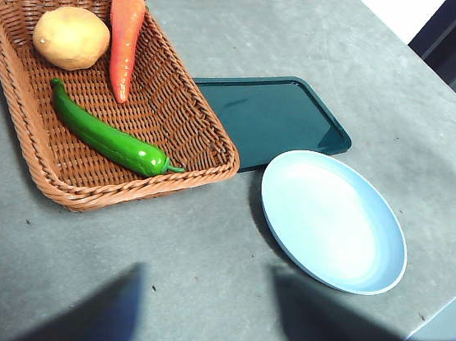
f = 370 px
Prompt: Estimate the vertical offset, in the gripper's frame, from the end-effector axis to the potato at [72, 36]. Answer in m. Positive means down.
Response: -0.09

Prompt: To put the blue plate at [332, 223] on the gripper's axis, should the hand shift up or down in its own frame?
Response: down

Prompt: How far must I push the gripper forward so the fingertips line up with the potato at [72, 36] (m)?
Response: 0.33

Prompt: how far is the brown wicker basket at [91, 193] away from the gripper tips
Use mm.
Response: 196

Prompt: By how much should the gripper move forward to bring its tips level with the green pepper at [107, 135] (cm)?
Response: 26

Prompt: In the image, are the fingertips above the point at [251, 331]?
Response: yes

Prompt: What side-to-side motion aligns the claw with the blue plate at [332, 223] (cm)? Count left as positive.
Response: -16

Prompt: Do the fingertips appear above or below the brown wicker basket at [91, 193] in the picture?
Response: below

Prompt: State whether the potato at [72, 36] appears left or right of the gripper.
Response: left

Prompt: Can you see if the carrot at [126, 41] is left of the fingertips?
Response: yes

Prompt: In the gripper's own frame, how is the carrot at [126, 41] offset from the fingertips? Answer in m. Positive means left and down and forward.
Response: (0.10, -0.09, 0.37)

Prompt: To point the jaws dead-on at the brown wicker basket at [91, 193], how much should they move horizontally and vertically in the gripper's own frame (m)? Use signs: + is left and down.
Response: (0.09, 0.03)

